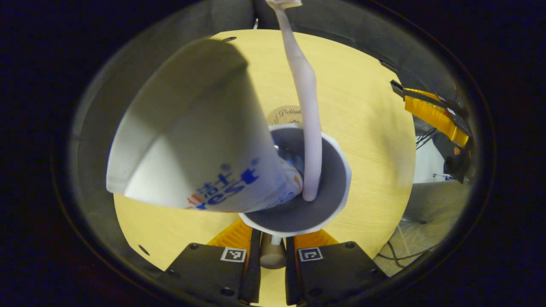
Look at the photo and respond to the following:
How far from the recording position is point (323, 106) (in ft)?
0.70

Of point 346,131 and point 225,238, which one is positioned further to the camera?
point 346,131

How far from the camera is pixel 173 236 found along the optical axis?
187 mm

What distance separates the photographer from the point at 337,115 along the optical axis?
21.1cm

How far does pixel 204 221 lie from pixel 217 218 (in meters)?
0.03

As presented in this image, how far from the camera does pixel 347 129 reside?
21.0cm

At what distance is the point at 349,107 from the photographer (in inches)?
8.46

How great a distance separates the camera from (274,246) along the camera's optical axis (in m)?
0.08

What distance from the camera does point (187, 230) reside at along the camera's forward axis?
7.52 inches

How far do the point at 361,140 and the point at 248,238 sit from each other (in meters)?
0.24

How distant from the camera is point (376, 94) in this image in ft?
0.73

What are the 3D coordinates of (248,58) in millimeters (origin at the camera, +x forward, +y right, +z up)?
(242, -60, 267)

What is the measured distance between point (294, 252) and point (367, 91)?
1.150 ft

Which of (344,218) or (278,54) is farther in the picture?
(278,54)

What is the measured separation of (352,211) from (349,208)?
0.01m

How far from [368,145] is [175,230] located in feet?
1.41

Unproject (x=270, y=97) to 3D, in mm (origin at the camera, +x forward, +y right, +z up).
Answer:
(222, -4, 119)

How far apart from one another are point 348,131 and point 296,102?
10.8 cm

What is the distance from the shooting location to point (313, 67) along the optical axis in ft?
0.76

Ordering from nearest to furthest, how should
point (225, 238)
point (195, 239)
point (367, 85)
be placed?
1. point (225, 238)
2. point (195, 239)
3. point (367, 85)

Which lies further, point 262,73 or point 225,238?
point 262,73

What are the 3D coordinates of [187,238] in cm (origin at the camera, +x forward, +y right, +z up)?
(18.7, -17.5, -19.2)

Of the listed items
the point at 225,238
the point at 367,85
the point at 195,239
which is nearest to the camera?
the point at 225,238
